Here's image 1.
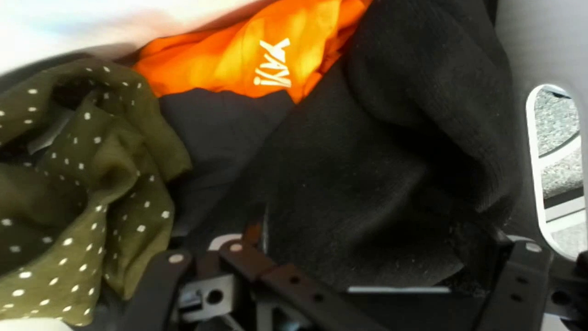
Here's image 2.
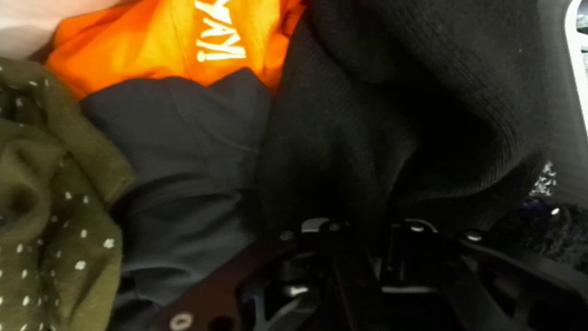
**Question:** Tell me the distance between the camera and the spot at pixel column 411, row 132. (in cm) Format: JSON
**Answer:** {"result_cm": 14.1}

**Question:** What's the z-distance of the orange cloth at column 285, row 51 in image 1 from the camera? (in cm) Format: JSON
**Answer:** {"result_cm": 19.3}

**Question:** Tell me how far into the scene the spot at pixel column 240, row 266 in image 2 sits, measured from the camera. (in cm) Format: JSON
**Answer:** {"result_cm": 10.2}

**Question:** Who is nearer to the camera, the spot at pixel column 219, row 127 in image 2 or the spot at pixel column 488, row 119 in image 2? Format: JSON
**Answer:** {"result": "spot at pixel column 488, row 119 in image 2"}

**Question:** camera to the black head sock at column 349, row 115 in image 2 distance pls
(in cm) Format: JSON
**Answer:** {"result_cm": 14.1}

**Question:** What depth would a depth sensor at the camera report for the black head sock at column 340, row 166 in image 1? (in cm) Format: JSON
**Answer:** {"result_cm": 18.6}

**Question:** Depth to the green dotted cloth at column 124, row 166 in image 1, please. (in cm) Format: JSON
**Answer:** {"result_cm": 18.3}

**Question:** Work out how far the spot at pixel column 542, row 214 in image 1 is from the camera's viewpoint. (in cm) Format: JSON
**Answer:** {"result_cm": 19.8}

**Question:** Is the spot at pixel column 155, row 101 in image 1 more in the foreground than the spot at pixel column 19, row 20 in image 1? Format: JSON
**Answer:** {"result": false}

